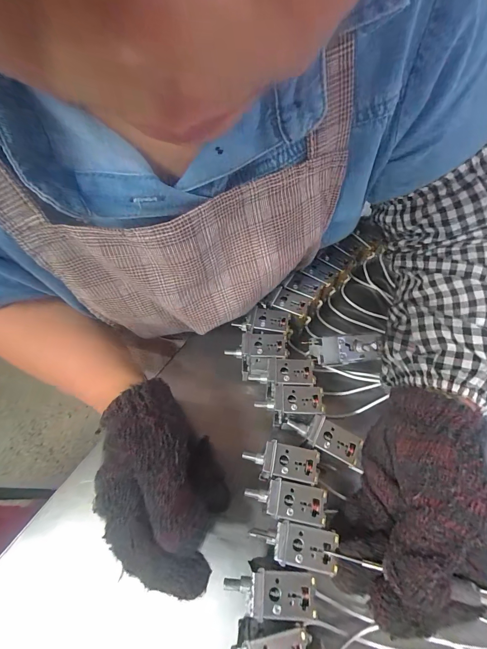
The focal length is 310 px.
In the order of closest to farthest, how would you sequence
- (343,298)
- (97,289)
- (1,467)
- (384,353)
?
(97,289) → (384,353) → (343,298) → (1,467)

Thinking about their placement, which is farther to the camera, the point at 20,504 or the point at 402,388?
the point at 20,504

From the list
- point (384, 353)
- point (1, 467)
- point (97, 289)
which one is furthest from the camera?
point (1, 467)

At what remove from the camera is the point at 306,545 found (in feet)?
0.63

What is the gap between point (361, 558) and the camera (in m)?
0.18

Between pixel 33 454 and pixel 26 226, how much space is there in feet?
4.10

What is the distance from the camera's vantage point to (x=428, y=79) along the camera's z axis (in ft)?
0.58

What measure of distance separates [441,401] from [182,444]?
176mm

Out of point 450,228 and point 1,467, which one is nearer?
point 450,228

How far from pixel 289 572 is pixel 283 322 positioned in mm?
177

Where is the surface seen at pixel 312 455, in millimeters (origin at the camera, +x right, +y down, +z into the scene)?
(49, 93, 219)

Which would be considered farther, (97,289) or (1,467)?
(1,467)

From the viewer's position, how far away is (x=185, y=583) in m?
0.18

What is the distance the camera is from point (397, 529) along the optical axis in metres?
0.18

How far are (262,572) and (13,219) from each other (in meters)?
0.26

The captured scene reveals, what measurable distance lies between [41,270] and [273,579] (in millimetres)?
260

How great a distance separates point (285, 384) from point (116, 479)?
134 millimetres

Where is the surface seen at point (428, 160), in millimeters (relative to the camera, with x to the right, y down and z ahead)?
(129, -114, 214)

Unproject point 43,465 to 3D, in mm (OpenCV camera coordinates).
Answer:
(-720, 505, 1107)

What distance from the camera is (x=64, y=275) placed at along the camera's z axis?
0.21 meters

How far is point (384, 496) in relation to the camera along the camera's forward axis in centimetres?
21.1

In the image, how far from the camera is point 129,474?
0.19 meters

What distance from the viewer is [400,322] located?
0.27m
